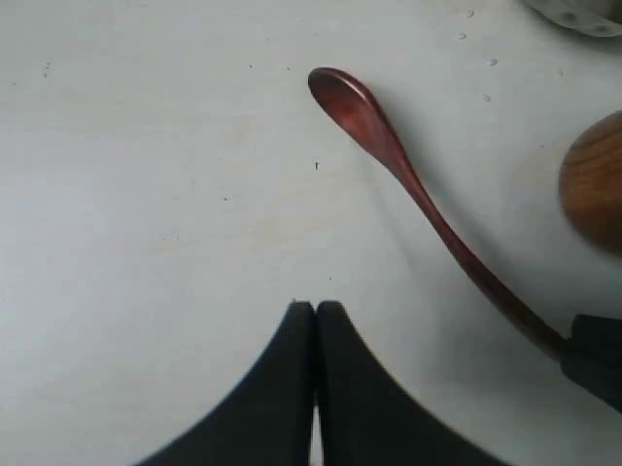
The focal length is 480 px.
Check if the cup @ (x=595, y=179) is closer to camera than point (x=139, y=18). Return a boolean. true
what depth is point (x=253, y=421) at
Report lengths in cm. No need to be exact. I'd estimate 7 cm.
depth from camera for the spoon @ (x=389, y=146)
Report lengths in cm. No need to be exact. Looks like 24 cm.
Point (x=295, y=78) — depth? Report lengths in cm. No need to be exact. It's 25 cm away.
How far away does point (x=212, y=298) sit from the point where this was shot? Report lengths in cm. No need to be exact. About 23 cm.
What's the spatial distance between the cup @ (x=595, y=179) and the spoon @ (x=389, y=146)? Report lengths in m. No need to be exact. roughly 0.09 m
